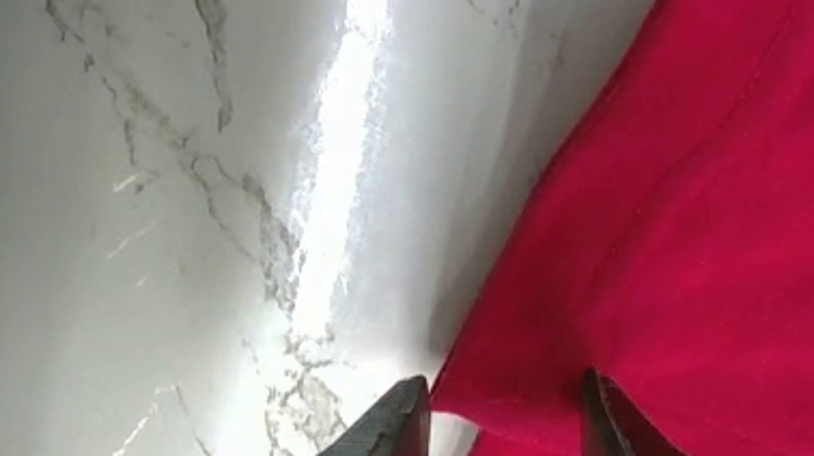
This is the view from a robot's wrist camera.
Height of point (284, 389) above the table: 0 inches
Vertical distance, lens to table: 5 inches
